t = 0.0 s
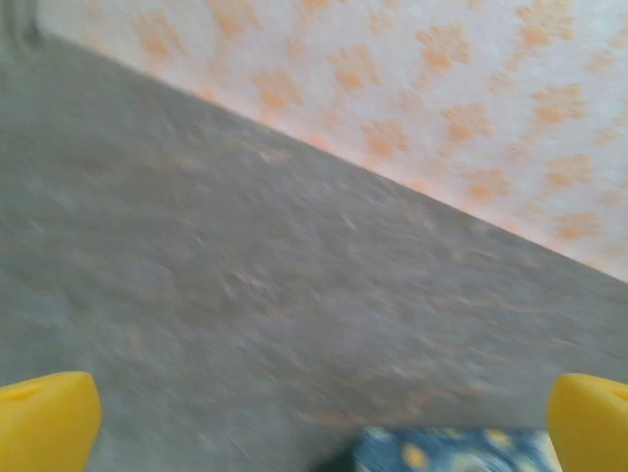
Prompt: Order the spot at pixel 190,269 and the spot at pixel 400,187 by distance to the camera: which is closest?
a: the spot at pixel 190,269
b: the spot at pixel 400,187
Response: a: the spot at pixel 190,269

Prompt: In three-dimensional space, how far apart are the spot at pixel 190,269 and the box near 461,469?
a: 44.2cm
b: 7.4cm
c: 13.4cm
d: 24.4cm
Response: d: 24.4cm

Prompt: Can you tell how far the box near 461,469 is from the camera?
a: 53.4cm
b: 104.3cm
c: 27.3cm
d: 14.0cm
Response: c: 27.3cm

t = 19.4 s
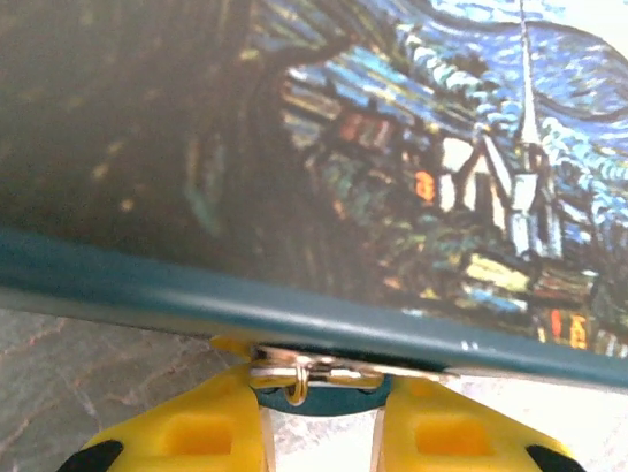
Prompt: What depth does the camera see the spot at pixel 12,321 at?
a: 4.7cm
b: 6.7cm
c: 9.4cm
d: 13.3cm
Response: c: 9.4cm

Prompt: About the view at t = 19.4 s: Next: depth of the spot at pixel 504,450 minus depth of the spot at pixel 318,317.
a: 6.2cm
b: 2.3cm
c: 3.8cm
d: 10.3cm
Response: b: 2.3cm

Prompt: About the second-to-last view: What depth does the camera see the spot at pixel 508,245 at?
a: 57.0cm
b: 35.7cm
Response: a: 57.0cm

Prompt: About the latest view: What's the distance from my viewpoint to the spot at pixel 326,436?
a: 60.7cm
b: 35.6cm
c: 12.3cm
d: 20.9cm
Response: c: 12.3cm

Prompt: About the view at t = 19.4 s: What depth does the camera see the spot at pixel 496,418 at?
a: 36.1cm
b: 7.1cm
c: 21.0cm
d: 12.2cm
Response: b: 7.1cm

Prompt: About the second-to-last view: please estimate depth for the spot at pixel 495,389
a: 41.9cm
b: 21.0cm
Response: a: 41.9cm

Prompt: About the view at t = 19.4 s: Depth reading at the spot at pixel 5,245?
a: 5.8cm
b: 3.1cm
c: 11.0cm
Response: b: 3.1cm

